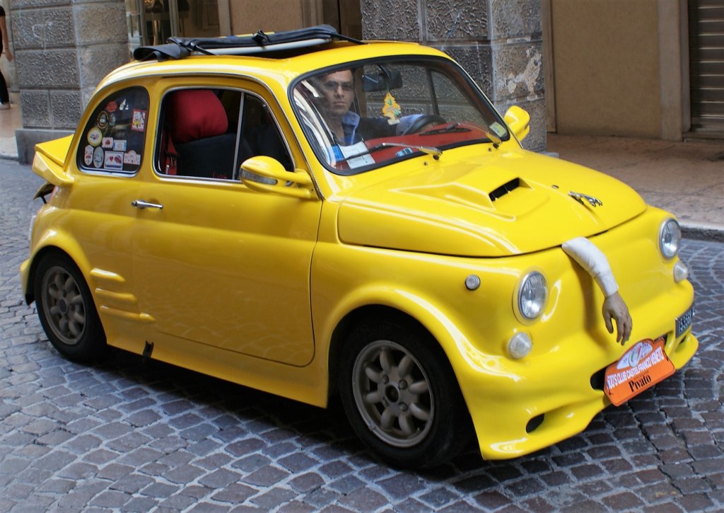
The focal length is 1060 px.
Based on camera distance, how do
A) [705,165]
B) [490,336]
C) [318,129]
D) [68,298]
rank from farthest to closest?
[705,165]
[68,298]
[318,129]
[490,336]

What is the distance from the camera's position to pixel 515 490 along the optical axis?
420 cm

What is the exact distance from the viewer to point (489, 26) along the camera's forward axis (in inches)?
368

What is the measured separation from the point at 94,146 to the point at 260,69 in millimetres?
1385

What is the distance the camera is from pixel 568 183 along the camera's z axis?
4.72 metres

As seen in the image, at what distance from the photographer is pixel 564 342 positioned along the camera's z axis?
4184mm

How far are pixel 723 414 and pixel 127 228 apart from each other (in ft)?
10.00

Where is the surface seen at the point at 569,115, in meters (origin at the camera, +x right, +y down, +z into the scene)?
(2.52, -1.71, 12.80)

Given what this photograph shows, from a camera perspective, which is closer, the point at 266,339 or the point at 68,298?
the point at 266,339

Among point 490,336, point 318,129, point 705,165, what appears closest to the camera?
point 490,336

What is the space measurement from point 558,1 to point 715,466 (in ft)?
30.4

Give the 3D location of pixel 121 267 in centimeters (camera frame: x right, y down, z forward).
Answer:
(-126, 6, 553)

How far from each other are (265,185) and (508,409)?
4.91 ft

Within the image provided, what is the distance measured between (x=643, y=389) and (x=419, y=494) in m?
1.08

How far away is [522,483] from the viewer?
4.25 meters

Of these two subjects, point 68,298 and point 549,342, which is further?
point 68,298

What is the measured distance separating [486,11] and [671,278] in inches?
202

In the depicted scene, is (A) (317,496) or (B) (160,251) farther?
(B) (160,251)

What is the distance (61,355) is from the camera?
248 inches

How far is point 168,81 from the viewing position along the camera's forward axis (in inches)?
212

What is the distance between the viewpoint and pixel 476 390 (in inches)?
158

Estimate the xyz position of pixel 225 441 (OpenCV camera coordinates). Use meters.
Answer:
(-0.63, 0.86, 4.89)

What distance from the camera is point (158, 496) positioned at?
14.3 feet
